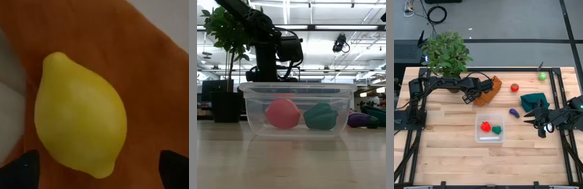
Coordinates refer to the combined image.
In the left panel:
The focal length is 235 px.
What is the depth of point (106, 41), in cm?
11.9
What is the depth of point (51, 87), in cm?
10.4
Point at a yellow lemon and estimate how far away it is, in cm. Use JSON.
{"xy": [79, 125], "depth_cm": 10.1}
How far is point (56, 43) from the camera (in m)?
0.11
